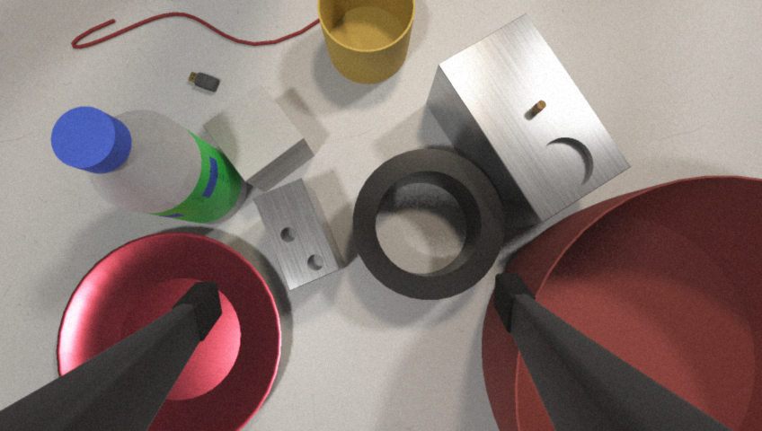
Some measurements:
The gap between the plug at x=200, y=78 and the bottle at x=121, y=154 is 0.053 meters.
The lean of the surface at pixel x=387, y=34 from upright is 90 deg.
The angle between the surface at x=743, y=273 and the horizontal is 77 deg.
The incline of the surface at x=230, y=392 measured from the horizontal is 27 deg.
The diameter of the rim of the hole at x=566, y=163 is 0.036 meters.
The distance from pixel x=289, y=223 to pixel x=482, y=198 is 0.137 meters.
